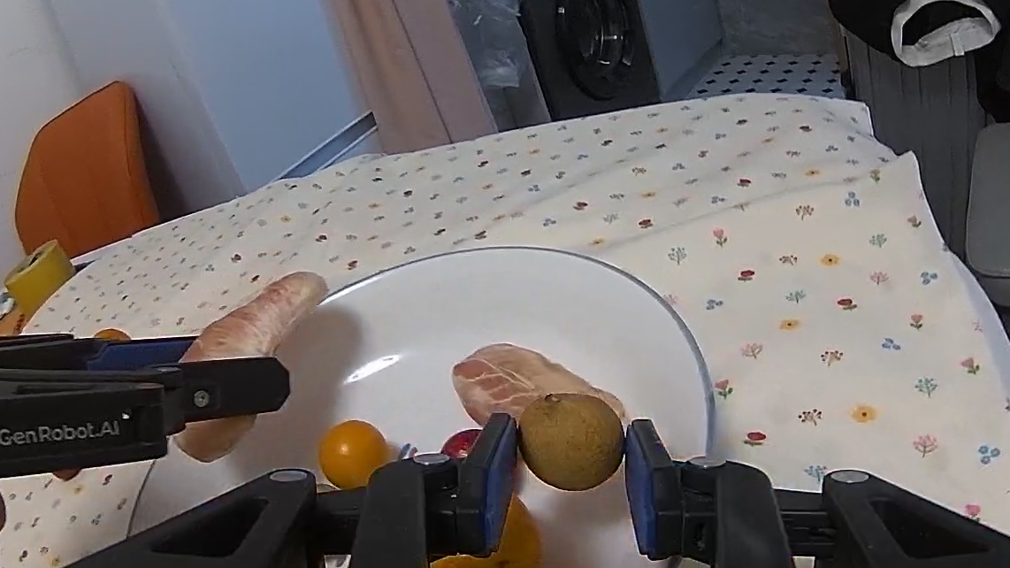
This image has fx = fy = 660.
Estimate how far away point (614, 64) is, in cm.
192.3
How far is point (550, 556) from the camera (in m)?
0.179
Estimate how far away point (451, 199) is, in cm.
42.4
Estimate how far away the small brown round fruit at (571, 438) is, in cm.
14.3
